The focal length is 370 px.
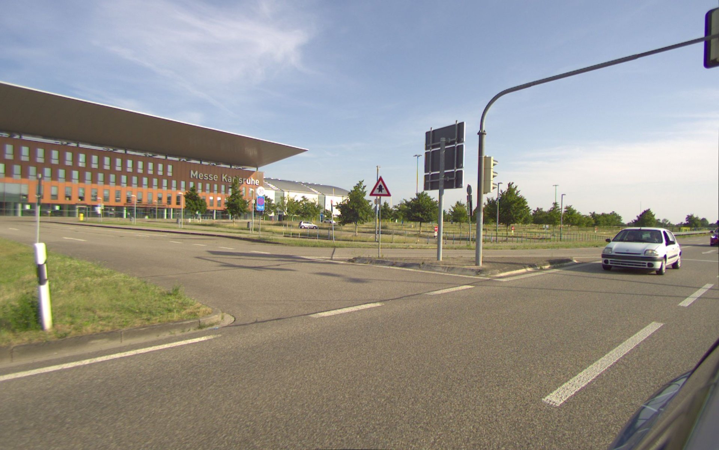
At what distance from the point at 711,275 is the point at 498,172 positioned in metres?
6.54

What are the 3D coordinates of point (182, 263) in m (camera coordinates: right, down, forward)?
(-5.68, 1.36, 12.26)

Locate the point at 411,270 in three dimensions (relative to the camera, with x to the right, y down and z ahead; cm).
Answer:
(173, 146, 1133)

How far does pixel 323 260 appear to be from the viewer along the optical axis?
45.8 feet

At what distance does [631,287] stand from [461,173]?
5.91m

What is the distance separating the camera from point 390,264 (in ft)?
42.4

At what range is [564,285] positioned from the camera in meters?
8.92

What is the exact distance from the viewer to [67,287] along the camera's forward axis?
7176 millimetres

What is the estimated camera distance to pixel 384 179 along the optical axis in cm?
1424

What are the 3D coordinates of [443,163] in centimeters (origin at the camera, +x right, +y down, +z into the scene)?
(316, -196, 1320)

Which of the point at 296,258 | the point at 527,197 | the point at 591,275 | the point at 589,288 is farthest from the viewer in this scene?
the point at 527,197

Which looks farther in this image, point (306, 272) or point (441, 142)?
point (441, 142)

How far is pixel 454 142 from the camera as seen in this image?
13.2m

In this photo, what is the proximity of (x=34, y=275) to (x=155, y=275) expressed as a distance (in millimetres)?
2466

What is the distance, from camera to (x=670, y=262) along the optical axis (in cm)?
1164

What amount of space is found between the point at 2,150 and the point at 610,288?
351 feet

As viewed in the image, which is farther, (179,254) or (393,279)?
(179,254)

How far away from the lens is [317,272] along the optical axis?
10.7 m

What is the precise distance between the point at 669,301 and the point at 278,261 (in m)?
10.6

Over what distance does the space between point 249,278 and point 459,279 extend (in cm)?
546

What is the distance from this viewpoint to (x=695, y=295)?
25.5ft

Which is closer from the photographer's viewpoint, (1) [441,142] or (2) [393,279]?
(2) [393,279]

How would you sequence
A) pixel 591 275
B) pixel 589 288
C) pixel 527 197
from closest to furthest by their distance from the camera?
pixel 589 288, pixel 591 275, pixel 527 197
